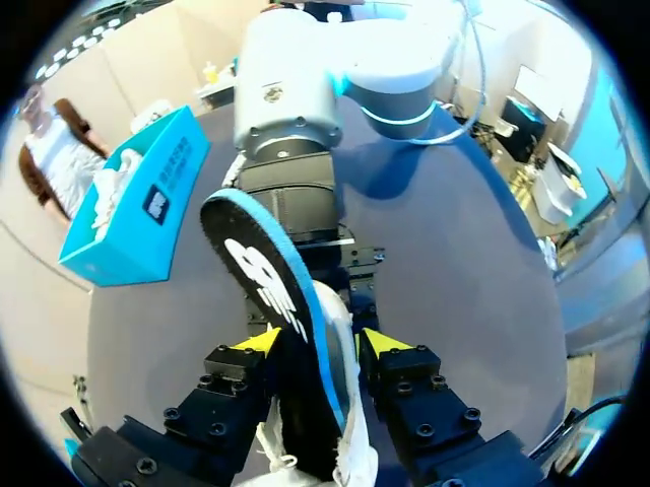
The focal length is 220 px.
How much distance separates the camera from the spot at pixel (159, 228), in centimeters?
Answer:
It's roughly 27.4 centimeters from the lens.
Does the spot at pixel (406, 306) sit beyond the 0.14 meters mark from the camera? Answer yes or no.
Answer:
Yes
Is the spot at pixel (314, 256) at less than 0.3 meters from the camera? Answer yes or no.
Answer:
Yes
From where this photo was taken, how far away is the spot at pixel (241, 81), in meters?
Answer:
I'd estimate 0.135 meters.
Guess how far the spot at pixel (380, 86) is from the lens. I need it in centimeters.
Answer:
Roughly 14.7 centimeters.
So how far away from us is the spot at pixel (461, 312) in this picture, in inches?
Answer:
8.5 inches, roughly.
